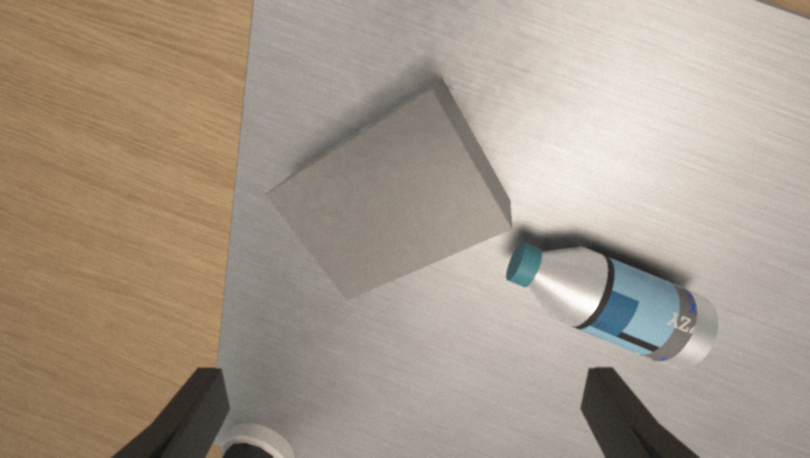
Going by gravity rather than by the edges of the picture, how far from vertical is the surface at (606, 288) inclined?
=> 50 degrees
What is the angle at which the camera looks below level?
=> 60 degrees
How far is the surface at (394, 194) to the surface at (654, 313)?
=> 18.6 cm
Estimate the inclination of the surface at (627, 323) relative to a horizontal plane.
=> 7 degrees
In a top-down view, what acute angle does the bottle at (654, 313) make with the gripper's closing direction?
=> 19 degrees
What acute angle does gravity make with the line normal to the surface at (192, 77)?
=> 0 degrees
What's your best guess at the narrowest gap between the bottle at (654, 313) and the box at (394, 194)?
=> 2.4 cm
